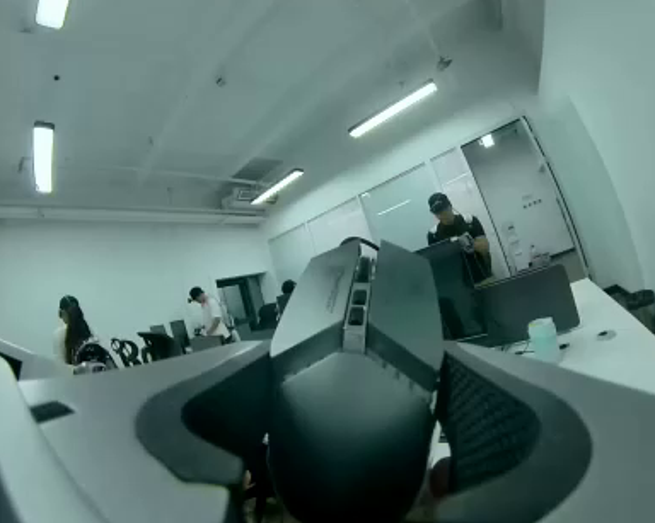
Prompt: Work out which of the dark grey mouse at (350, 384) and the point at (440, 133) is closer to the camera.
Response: The dark grey mouse at (350, 384), by the look of it.

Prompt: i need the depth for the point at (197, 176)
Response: It's roughly 3.81 m from the lens.

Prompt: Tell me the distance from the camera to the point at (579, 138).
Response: It's roughly 1.51 m from the lens.

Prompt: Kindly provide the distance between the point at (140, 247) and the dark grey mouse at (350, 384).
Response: I get 4.93 m.

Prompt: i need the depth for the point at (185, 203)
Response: Around 4.42 m.

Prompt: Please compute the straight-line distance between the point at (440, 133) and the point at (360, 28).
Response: About 1.67 m apart.

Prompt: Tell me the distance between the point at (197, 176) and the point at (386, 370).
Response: It's about 4.50 m.

